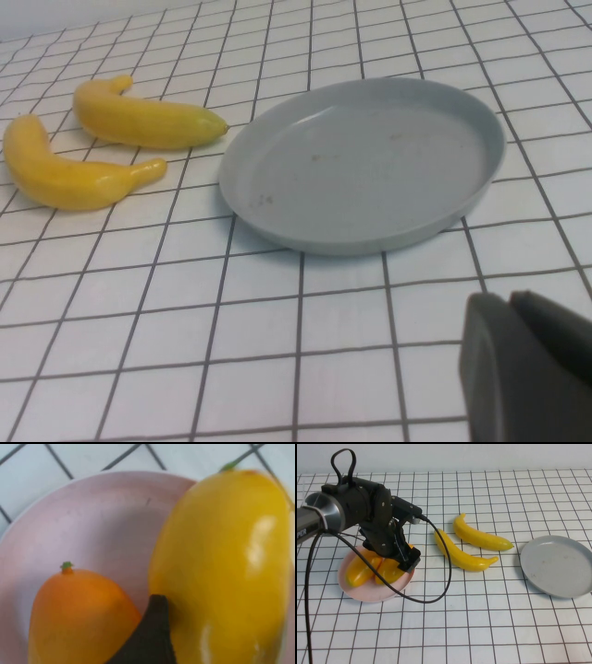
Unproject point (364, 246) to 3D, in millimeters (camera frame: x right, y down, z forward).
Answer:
(39, 8, 316)

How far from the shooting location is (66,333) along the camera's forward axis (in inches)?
13.00

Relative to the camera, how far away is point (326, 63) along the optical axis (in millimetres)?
525

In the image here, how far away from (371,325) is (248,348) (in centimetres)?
6.5

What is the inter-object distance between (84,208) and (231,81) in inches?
7.95

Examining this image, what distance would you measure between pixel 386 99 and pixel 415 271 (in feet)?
0.60

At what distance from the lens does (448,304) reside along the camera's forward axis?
0.954 ft

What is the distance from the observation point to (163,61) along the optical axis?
0.61 m

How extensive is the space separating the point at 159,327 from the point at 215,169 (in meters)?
0.15

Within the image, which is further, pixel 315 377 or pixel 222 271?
pixel 222 271

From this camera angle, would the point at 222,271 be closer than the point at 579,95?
Yes

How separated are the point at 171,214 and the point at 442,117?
20.7 cm

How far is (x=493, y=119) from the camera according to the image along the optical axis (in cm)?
37.2

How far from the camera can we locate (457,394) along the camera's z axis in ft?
0.83

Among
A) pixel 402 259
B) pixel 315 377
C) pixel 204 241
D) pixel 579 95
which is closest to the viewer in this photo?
pixel 315 377

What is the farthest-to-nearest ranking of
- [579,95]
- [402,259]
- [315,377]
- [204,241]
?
[579,95] > [204,241] > [402,259] > [315,377]

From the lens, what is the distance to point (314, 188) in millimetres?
382

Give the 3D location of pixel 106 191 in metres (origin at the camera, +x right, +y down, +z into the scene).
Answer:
(-0.135, -0.030, 0.406)

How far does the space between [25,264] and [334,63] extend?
315 millimetres

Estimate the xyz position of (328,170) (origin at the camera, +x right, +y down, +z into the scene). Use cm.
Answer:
(2.4, -4.4, 39.4)

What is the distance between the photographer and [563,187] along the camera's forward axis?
339 millimetres

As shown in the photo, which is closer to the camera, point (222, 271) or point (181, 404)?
point (181, 404)

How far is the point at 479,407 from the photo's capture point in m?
0.08
